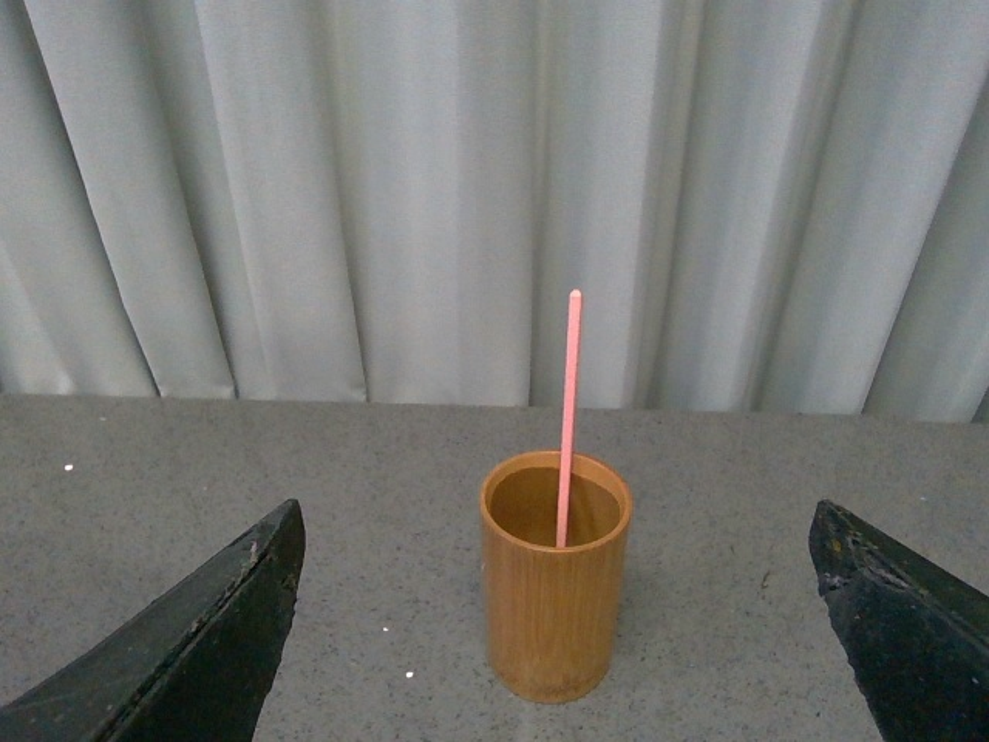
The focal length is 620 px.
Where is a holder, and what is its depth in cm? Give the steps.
Location: (555, 577)
Edges: (484, 577), (621, 577)
Size in pixels = 621 - 484 = 137 px
Actual size ~ 7.5 cm
Distance = focal length * actual size / size in pixels = 620 * 7.5 / 137 = 33.9 cm
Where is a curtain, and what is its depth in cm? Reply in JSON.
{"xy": [465, 186], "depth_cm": 52.1}
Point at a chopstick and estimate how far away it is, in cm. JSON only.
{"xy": [567, 415], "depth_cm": 35.9}
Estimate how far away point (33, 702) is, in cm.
6.0
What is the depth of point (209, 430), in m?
0.601
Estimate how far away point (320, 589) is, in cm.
43.8
